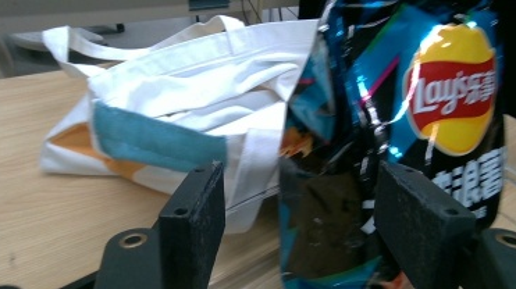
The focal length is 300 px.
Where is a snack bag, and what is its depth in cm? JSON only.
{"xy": [397, 100], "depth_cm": 13.0}
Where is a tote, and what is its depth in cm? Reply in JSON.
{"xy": [177, 110], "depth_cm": 34.3}
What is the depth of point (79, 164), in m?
0.282
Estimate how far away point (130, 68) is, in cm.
32.1
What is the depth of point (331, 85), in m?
0.131
